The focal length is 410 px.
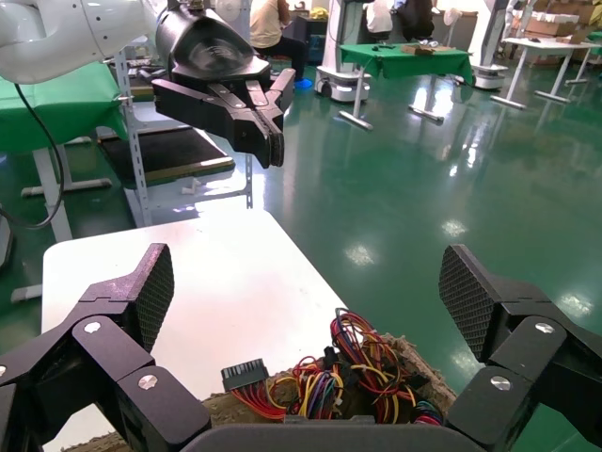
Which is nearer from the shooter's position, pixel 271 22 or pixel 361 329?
pixel 361 329

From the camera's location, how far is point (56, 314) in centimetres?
78.5

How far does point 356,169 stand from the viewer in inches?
125.79

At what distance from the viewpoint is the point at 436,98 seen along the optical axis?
16.545 ft

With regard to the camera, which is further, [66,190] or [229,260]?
[66,190]

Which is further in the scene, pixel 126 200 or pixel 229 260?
pixel 126 200

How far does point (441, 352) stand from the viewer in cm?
170.3

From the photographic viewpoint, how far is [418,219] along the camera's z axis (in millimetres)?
2600

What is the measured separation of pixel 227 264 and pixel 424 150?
300.3cm

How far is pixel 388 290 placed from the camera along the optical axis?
2.016 metres

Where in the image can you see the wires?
(348, 377)

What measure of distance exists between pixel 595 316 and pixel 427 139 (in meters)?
2.230

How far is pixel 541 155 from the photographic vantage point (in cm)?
363.4

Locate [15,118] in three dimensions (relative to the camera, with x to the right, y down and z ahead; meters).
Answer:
(-0.872, -0.329, 1.201)

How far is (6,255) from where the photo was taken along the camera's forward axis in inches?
71.45

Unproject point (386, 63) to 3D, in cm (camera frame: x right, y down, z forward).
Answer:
(72.7, -139.8, 358.4)

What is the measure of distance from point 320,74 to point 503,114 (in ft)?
6.781

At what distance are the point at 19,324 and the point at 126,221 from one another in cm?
79.0
